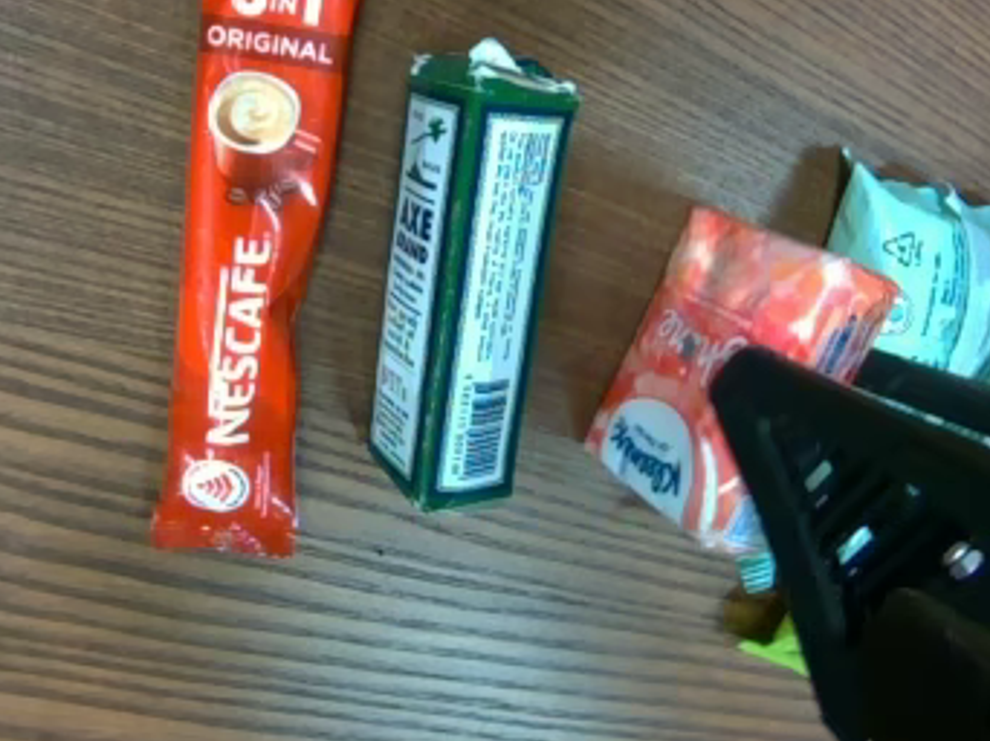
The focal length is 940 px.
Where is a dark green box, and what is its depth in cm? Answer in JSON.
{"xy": [487, 108], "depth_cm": 18.1}
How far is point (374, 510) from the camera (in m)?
0.245
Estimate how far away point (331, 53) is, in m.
0.189
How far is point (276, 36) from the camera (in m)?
0.185
